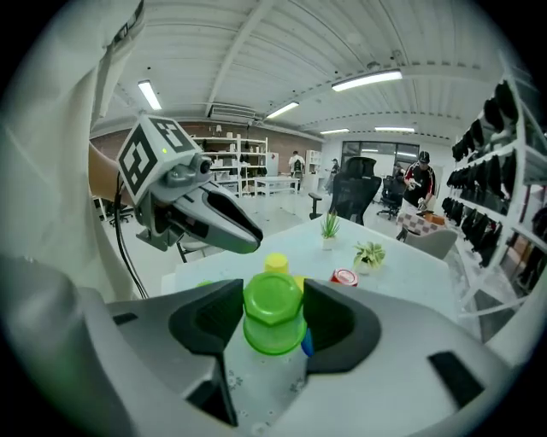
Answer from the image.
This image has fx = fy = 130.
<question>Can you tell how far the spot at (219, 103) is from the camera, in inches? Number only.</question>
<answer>98.1</answer>
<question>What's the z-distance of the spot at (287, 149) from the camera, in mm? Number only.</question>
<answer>4781</answer>
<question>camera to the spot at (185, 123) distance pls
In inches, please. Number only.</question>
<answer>115.9</answer>
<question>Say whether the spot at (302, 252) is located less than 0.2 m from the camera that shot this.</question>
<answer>Nope.</answer>
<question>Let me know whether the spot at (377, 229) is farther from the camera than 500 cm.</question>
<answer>Nope.</answer>
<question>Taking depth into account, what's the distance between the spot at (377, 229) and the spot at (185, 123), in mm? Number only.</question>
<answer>5765</answer>
